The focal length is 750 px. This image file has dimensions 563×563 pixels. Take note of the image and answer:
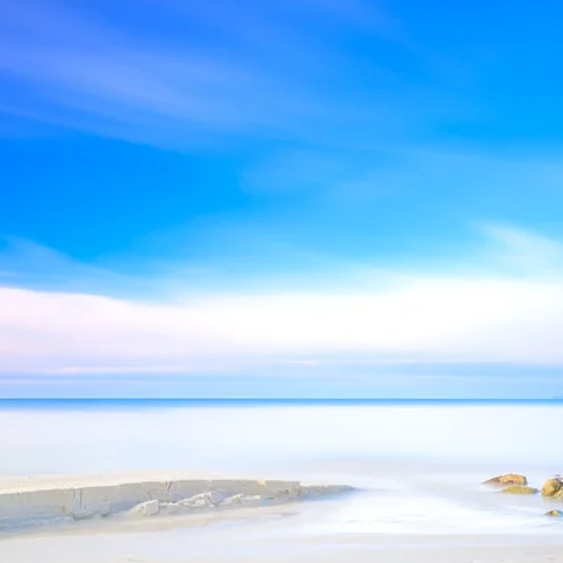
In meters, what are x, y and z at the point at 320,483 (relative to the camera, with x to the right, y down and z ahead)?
(1.07, 5.58, 20.96)

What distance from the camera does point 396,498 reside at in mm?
18934

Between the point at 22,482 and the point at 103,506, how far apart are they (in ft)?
12.1

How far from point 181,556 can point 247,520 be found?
3756mm

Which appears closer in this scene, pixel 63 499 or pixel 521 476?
pixel 63 499

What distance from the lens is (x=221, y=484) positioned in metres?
17.2

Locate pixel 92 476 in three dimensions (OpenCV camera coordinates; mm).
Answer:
(-4835, 5009, 19124)

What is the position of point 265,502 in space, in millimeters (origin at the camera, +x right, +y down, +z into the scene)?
(-376, 4939, 16890)

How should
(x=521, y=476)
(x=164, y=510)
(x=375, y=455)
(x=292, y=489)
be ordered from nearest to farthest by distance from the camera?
1. (x=164, y=510)
2. (x=292, y=489)
3. (x=521, y=476)
4. (x=375, y=455)

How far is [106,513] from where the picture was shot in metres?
14.5

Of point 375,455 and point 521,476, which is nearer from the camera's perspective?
point 521,476

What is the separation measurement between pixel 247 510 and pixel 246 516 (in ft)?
2.08

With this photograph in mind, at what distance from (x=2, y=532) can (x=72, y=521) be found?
153 cm

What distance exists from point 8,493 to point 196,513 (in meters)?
3.78

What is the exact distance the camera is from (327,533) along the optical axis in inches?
538

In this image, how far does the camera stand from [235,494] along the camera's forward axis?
16.9 m

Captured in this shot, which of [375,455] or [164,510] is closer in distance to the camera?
[164,510]

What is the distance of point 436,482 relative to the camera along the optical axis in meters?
23.1

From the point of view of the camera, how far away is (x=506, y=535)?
45.9 ft

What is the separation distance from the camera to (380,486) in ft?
70.5

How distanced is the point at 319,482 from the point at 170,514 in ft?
25.4

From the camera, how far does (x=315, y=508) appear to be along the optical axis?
16.8 meters

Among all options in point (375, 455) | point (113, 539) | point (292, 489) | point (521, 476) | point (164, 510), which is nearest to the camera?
point (113, 539)
